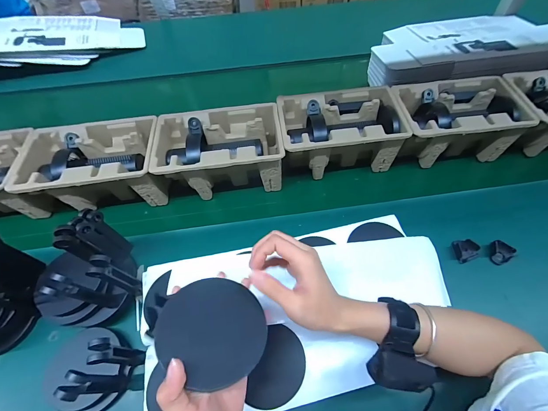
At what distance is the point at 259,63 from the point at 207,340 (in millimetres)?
978

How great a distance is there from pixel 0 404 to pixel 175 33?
1.031 m

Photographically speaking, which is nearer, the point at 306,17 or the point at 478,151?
the point at 478,151

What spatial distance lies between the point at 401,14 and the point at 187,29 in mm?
728

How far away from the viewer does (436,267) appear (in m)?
0.388

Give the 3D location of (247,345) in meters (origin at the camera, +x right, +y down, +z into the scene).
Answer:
(-0.024, 0.133, 0.256)

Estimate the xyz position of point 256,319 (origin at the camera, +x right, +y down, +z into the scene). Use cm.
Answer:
(-1.6, 11.3, 26.7)

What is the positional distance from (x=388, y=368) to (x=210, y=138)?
0.458 m

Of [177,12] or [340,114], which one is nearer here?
[340,114]

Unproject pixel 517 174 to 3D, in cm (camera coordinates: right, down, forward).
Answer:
(55.9, -7.0, 59.5)

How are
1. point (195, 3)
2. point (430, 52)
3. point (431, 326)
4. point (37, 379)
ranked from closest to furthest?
point (431, 326), point (37, 379), point (430, 52), point (195, 3)

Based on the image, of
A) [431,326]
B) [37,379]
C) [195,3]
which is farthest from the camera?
[195,3]

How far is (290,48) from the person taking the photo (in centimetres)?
94.6

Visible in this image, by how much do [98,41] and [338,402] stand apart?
3.671 ft

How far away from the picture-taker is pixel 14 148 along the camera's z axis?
1.754 ft

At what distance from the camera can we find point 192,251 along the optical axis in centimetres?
52.9

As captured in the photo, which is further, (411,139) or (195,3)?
(195,3)

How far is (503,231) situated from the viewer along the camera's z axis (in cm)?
65.1

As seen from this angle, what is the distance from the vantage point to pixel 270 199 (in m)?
0.556

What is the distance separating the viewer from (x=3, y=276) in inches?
15.51

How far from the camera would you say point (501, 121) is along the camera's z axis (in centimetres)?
46.0

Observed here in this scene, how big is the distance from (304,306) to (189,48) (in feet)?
3.280

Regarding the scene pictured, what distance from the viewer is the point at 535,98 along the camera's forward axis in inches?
20.37
